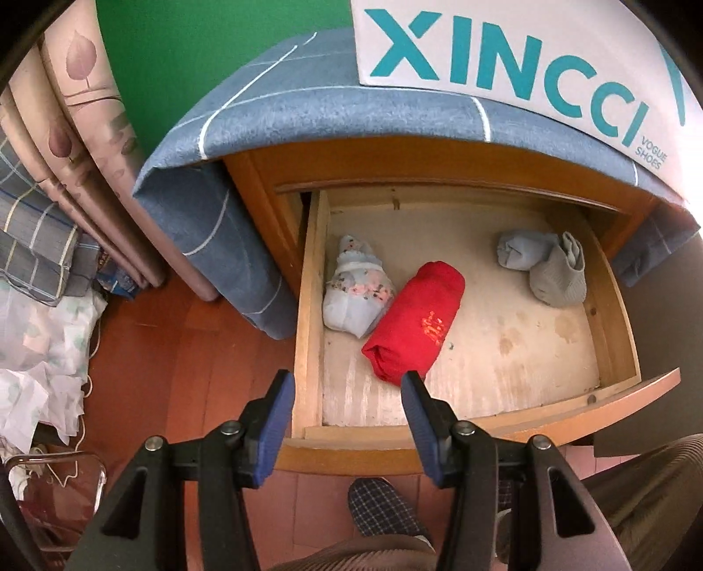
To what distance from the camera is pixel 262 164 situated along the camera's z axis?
0.579ft

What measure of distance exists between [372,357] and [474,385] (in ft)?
0.38

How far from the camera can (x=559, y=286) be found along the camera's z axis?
24.3 centimetres

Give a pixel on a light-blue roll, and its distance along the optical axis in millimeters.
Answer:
[518,249], 277 millimeters

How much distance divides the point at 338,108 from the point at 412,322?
194 mm

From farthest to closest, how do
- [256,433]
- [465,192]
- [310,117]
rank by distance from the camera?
[465,192]
[310,117]
[256,433]

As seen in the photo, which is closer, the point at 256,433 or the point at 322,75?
the point at 256,433

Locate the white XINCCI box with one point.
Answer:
[505,57]

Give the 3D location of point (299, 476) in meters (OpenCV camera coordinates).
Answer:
(-0.099, 0.350, 0.454)

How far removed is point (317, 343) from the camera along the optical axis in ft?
0.83

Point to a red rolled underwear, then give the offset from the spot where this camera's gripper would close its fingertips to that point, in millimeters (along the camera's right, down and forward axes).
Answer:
(415, 323), offset (61, -15, 114)

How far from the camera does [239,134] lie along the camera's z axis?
0.309ft

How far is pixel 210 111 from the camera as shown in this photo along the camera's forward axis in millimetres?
107

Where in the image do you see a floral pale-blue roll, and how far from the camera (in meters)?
[354, 293], 0.276 meters

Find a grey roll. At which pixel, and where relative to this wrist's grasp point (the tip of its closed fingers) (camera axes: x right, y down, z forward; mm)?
[558, 281], offset (240, -58, 112)

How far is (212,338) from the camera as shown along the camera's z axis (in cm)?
60.0

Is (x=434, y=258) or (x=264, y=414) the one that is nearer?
(x=264, y=414)

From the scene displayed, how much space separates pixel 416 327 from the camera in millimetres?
243

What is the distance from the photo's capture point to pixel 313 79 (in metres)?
0.11

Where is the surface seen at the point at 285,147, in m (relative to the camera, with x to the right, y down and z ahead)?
(-0.045, -0.109, 0.165)

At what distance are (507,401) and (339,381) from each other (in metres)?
0.18

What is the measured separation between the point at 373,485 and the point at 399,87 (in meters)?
0.53

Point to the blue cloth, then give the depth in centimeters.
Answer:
(308, 105), 9.3 centimeters
